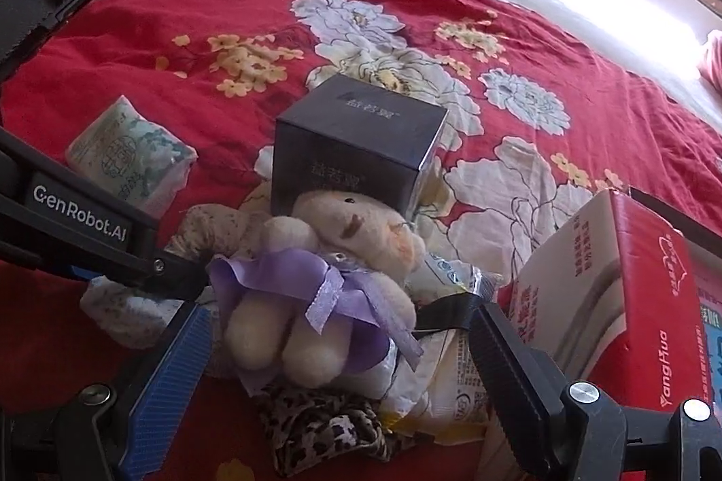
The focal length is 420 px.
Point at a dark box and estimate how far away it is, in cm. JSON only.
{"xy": [361, 138], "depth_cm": 19.8}
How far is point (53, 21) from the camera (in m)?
0.099
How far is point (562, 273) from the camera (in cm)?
17.0
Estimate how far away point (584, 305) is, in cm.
14.2
